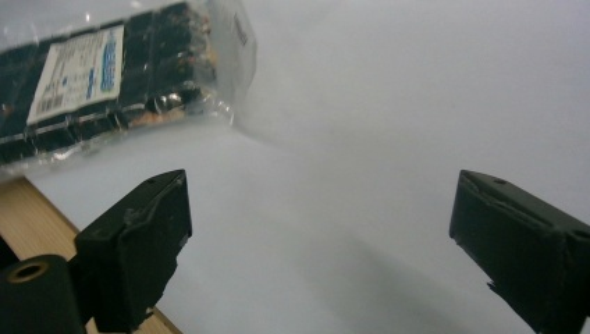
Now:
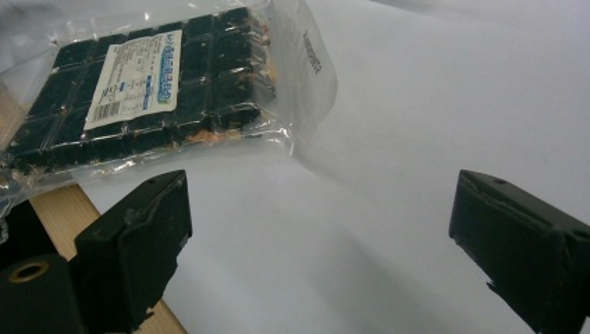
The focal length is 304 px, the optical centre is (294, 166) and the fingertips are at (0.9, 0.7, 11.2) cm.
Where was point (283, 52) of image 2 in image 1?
[221, 37]
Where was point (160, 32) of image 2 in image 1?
[102, 29]
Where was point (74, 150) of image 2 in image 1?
[18, 144]
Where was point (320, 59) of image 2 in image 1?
[246, 32]
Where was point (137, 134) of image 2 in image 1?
[82, 123]
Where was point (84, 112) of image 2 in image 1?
[26, 107]
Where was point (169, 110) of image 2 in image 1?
[112, 97]
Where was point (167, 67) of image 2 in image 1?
[110, 59]
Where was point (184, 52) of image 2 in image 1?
[126, 45]
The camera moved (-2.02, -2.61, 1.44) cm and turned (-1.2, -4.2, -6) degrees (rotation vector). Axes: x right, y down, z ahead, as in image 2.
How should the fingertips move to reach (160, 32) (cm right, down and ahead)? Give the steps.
Match in image 1: (102, 29)
Lens distortion: small
Corrected for the turn = (102, 29) rotated by (1.2, 4.2, 6) degrees = (145, 9)
Shift in y = 9 − 32 = -23 px
Pixels from centre = 9 − 166 = -157 px
Depth = (focal length × move down − pixels from centre × move ahead) / shift = (304 × (-2.61) − (-157) × 1.44) / (-23) = (-793.44 − (-226.08)) / (-23) = -567.36 / (-23) = 24.7 cm
Right of the camera ≈ -11.0 cm
Down from the camera ≈ -11.0 cm
Offset = (right, down, depth) − fingertips = (-11.0, -11.0, 24.7) − (0.9, 0.7, 11.2) = (-11.9, -11.7, 13.5) cm
Between the fingers? no
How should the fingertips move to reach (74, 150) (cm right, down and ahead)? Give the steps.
Match in image 1: (18, 144)
Lens distortion: small
Corrected for the turn = (18, 144) rotated by (1.2, 4.2, 6) degrees = (59, 113)
Shift in y = 113 − 150 = -37 px
Pixels from centre = 113 − 166 = -53 px
Depth = (focal length × move down − pixels from centre × move ahead) / shift = (304 × (-2.61) − (-53) × 1.44) / (-37) = (-793.44 − (-76.32)) / (-37) = -717.12 / (-37) = 19.4 cm
Right of the camera ≈ -14.2 cm
Down from the camera ≈ -1.0 cm
Offset = (right, down, depth) − fingertips = (-14.2, -1.0, 19.4) − (0.9, 0.7, 11.2) = (-15.1, -1.7, 8.2) cm
Between the fingers? no
